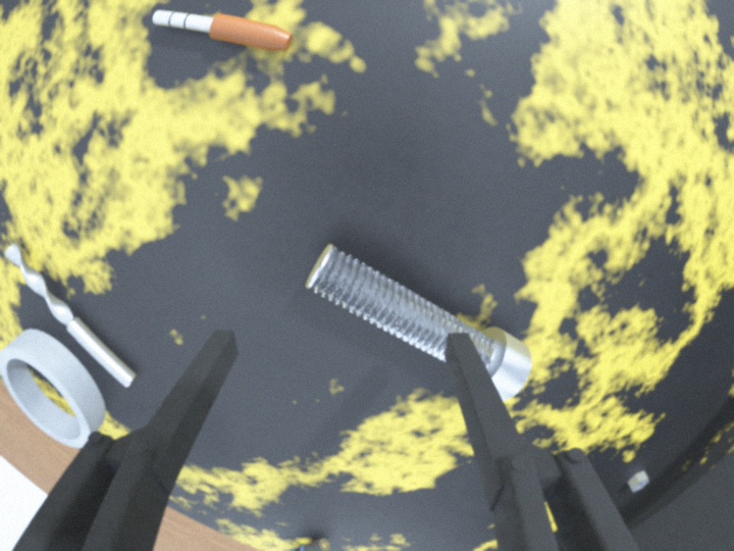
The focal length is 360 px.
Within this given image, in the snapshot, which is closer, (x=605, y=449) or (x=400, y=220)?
(x=400, y=220)

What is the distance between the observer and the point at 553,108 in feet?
0.412

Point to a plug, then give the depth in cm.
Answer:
(229, 29), 10.5 cm

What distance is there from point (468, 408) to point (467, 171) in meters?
0.091

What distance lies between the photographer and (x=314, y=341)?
17.2 centimetres

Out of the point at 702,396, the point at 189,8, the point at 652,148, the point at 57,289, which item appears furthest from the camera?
the point at 702,396

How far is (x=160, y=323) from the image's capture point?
0.169 metres

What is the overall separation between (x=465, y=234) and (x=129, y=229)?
15.6 centimetres

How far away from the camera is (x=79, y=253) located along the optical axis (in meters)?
0.152

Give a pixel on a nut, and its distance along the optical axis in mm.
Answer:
[638, 481], 238 mm

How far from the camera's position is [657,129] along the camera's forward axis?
0.410 ft

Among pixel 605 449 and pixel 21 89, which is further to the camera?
pixel 605 449

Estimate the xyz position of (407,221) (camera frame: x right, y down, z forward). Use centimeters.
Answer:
(1.7, -2.2, 14.7)

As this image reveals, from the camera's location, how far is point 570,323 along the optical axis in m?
0.169

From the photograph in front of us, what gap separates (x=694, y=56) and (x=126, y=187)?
0.952 feet

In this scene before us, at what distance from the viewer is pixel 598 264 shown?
0.155 m

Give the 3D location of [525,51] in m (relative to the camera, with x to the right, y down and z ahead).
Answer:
(0.064, -0.090, 0.116)

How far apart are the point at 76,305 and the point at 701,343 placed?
0.416 meters

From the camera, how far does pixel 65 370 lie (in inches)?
6.71

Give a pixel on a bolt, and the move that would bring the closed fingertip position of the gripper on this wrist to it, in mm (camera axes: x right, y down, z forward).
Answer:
(416, 317), offset (29, -10, 9)
